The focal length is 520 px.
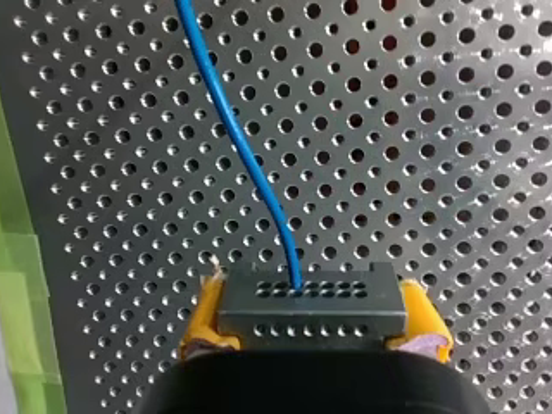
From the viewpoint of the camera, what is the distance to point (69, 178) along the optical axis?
0.336 m

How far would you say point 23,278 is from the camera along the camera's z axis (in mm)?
363

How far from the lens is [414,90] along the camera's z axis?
28.5 centimetres

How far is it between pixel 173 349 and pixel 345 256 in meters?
0.138

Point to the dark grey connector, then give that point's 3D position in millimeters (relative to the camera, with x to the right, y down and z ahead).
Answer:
[311,306], at (8, 21, 109)

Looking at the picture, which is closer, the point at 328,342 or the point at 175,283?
the point at 328,342

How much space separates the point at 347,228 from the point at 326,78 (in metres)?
0.089

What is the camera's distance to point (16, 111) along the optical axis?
33.0 cm

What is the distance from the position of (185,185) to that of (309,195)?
0.253 ft

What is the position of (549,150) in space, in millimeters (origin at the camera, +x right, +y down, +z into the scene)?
(151, -31, 282)

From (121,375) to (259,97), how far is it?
0.219 meters

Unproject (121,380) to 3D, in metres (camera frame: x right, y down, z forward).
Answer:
(-0.109, 0.123, 0.374)

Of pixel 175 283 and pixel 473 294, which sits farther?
pixel 175 283

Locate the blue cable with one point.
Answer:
(250, 163)

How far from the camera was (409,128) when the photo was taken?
29.1cm

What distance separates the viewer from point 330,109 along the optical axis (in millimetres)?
296

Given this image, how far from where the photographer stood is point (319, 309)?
10.8cm

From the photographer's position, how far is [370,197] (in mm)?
306

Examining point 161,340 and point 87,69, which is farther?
point 161,340
